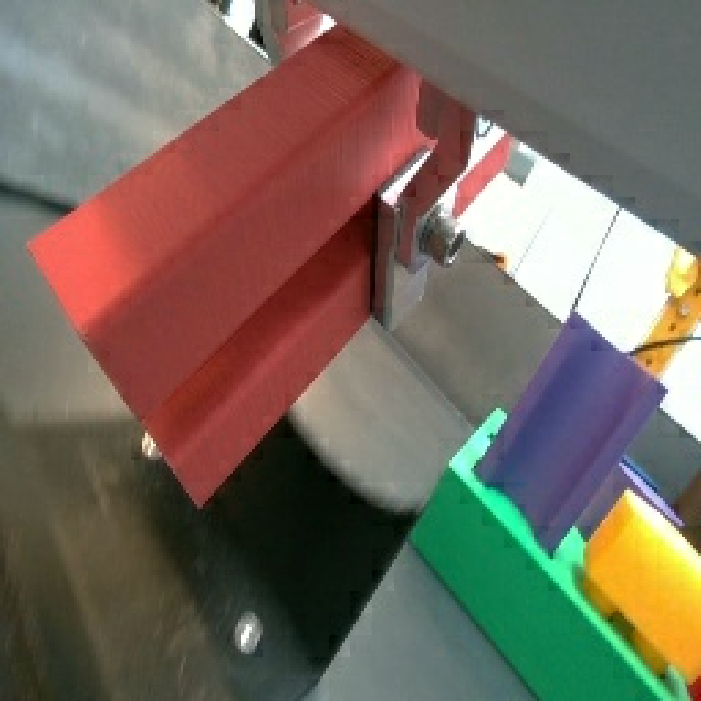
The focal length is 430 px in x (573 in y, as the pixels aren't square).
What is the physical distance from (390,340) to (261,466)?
0.440m

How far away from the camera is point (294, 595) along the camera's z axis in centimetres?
17.2

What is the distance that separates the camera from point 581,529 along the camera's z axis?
330 mm

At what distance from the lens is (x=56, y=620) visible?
0.124m

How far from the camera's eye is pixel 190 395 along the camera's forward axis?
0.354 feet

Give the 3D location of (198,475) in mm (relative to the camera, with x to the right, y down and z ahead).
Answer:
(-37, 24, 111)

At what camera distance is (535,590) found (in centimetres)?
24.8

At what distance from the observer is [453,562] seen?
0.270 m

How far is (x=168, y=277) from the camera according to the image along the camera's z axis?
0.082 metres

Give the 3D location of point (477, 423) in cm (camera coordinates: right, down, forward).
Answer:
(17.4, 7.0, 54.7)

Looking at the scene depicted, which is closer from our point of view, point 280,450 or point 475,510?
point 280,450

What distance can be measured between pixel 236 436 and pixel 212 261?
42 mm

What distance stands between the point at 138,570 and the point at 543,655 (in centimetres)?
22.6

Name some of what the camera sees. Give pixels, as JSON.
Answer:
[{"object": "salmon block", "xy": [236, 275]}]

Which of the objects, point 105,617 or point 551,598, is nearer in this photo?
point 105,617

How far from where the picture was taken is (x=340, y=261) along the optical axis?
0.414ft

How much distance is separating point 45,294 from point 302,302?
0.621 feet

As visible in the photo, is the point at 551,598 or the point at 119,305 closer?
the point at 119,305
